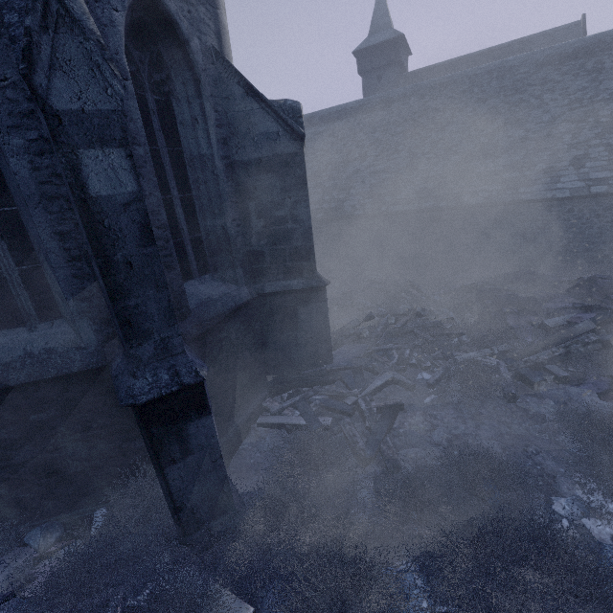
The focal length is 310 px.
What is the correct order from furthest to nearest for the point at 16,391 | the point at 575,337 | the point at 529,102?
the point at 529,102 > the point at 575,337 > the point at 16,391

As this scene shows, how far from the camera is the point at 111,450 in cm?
384

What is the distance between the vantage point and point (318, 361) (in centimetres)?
637

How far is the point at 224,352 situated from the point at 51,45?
3806 mm

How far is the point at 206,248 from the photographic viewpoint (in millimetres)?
5156

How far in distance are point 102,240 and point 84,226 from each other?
15cm

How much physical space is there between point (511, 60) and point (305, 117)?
11415mm

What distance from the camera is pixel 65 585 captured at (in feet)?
10.6

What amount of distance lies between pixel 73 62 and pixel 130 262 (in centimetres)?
146

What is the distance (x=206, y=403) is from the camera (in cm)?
325

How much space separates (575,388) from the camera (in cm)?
558

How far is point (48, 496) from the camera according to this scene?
3785 mm

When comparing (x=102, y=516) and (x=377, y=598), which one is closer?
(x=377, y=598)

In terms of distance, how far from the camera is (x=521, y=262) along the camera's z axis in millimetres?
12273

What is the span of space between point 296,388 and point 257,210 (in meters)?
3.62

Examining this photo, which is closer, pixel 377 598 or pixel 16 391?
pixel 377 598

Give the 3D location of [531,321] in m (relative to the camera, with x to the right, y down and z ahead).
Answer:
(5.48, 0.36, 7.48)

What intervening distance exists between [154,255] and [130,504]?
10.3 ft

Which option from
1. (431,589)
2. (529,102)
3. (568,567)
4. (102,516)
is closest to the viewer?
(568,567)

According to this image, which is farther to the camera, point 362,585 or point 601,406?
point 601,406

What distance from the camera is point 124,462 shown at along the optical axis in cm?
391

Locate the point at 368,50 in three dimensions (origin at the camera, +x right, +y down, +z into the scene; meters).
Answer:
(5.34, -22.14, 26.48)

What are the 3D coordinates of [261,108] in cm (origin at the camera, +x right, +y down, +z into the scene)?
(-73, -319, 495)
